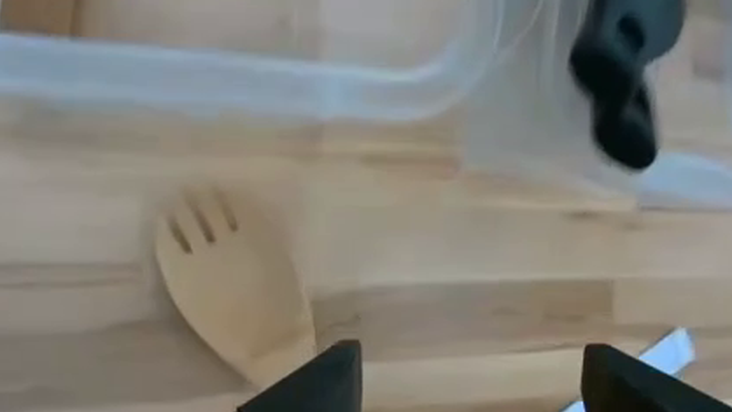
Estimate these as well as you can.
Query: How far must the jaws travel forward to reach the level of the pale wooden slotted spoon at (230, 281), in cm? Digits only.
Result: 16.9
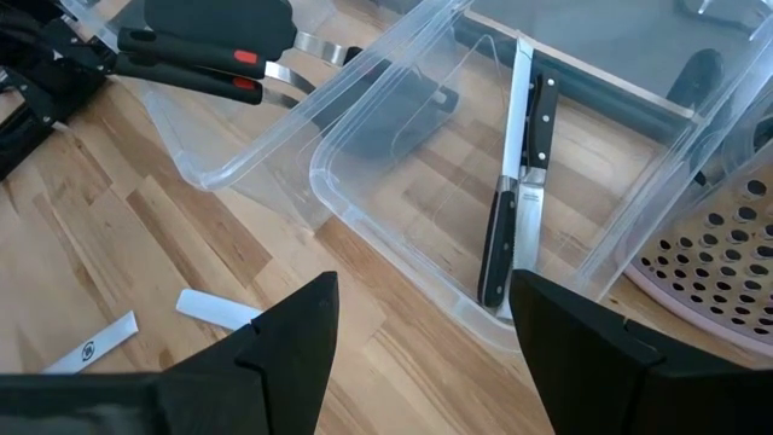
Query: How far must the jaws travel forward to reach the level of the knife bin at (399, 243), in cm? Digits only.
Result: 11.4
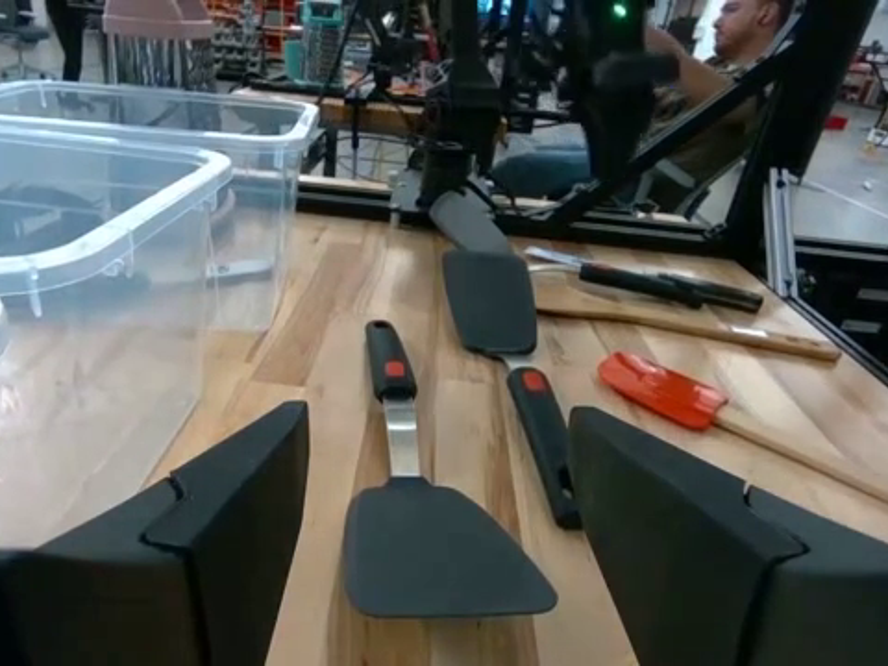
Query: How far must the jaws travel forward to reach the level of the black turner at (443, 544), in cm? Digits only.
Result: 11.4
